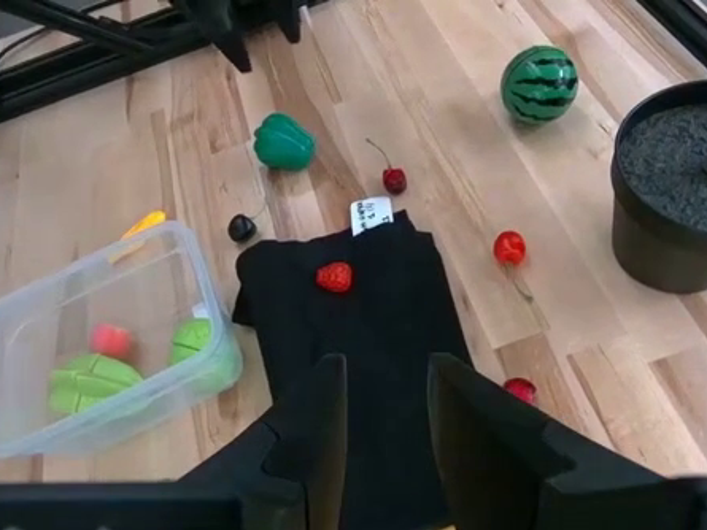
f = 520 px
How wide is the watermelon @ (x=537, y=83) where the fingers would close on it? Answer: 0.060 metres
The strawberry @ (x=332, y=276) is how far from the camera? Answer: 0.399 metres
